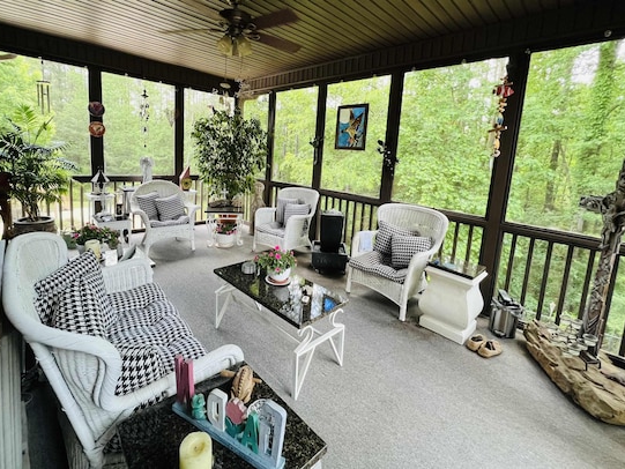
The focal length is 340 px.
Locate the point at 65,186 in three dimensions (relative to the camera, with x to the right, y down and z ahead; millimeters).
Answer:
(-3304, -639, 4419)

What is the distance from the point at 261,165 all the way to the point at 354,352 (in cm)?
376

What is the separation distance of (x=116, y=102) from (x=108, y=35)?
4.22 ft

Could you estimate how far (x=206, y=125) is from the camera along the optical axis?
512cm

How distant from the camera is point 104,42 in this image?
453 centimetres

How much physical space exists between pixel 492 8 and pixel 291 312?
3094 millimetres

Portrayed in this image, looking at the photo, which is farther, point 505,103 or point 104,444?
point 505,103

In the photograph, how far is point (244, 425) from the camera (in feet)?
3.87

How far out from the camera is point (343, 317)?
330 centimetres

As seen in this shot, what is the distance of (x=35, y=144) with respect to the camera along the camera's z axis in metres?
4.04

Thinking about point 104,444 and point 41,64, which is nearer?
point 104,444

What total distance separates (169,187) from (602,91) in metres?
5.04

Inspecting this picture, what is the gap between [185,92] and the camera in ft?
19.5

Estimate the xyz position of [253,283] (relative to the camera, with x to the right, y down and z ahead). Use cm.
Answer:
(-47, 39, 268)

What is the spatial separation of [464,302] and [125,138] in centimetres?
562

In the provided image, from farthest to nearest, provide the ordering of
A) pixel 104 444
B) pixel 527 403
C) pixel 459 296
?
pixel 459 296
pixel 527 403
pixel 104 444

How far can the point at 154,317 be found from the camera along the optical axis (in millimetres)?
2031

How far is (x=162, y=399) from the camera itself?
4.77ft

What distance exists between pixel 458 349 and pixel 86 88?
19.2 ft

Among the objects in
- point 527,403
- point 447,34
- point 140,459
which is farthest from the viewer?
point 447,34

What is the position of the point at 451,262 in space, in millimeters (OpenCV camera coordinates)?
(1270, 261, 3218)

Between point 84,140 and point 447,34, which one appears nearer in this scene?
point 447,34

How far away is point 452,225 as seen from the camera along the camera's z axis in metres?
3.98
